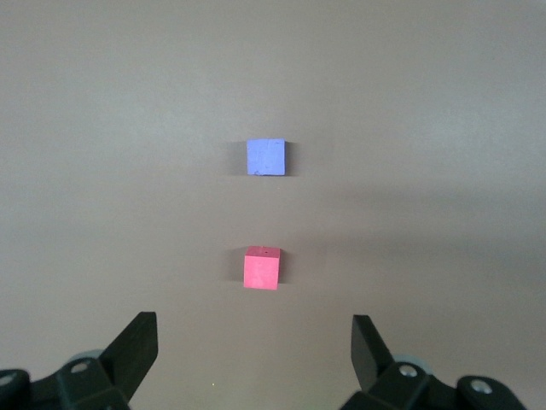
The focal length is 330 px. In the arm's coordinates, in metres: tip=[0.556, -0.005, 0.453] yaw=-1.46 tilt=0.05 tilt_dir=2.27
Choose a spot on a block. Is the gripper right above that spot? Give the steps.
Block: pixel (262, 260)
Spot straight below the gripper: (281, 213)
Gap right in the picture ≈ -0.032 m
Gap up in the picture ≈ -0.075 m
Picture right, in the arm's axes = (cos(yaw), sin(yaw)) = (cos(-1.46), sin(-1.46)) = (0.111, -0.994)
Picture up, in the arm's axes = (-sin(yaw), cos(yaw)) = (0.994, 0.111)
Move = gap right × picture right + gap up × picture up = -0.032 × (0.111, -0.994) + (-0.075) × (0.994, 0.111) = (-0.078, 0.023) m
New position = tip + move = (0.556, -0.005) + (-0.078, 0.023) = (0.478, 0.018) m
Distance to move = √((-0.078)² + 0.023²) = 0.081 m
Lined up (within 0.02 m)? 0.081 ≥ 0.02, so no
